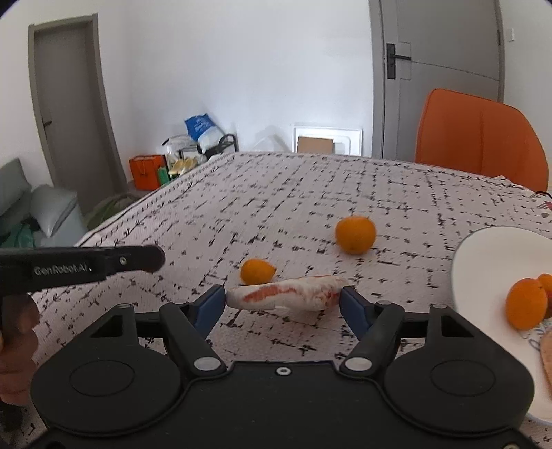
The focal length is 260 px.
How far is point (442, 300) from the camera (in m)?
0.17
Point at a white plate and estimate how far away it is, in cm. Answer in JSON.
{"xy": [499, 256], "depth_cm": 17.4}
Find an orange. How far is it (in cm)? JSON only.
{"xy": [355, 232], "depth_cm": 22.3}
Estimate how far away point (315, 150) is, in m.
1.65
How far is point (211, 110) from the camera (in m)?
1.80
